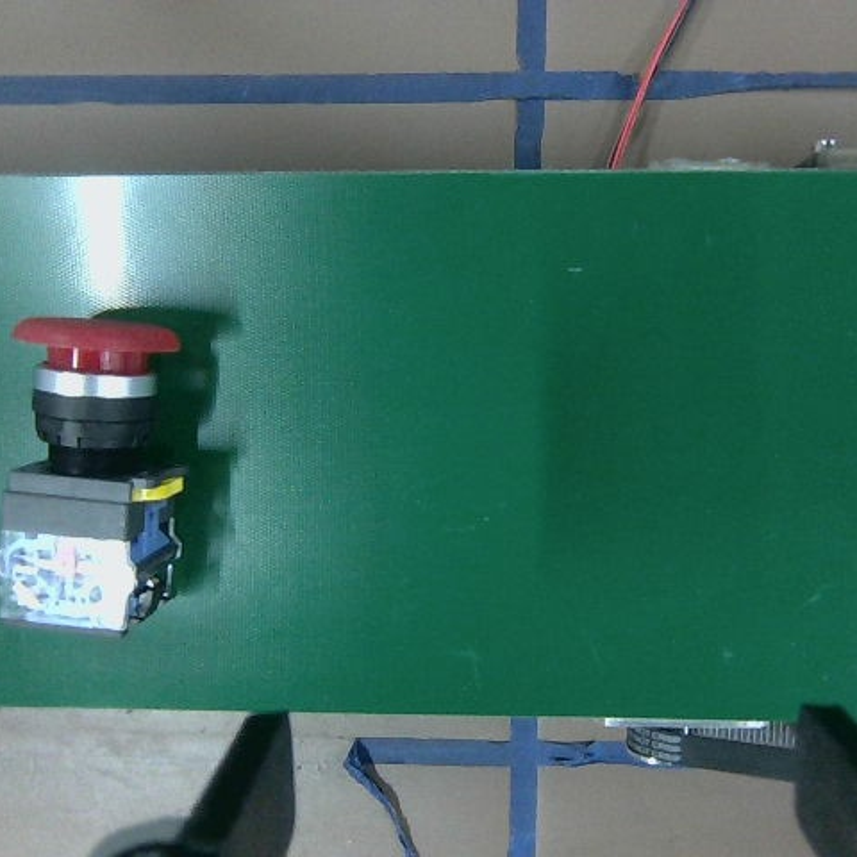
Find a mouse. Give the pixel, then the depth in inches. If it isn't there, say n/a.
n/a
Find the red button and give the pixel. If it isn't there, say n/a.
83,475
